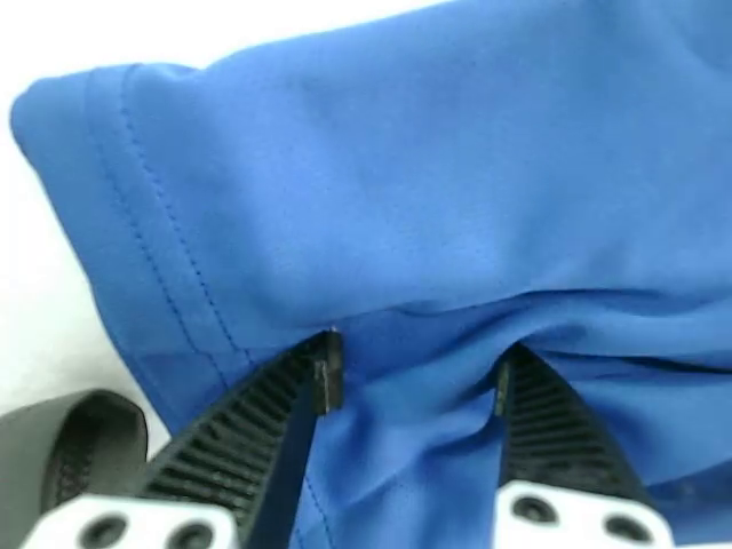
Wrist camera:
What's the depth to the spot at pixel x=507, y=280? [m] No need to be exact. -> about 0.11 meters
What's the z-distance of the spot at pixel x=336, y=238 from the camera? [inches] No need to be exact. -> about 4 inches
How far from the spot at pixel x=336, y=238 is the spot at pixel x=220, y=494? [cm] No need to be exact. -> about 5 centimeters
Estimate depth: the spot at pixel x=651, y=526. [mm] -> about 70 millimeters
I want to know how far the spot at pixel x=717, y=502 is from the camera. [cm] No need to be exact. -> about 13 centimeters
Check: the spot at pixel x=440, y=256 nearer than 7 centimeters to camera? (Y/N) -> N
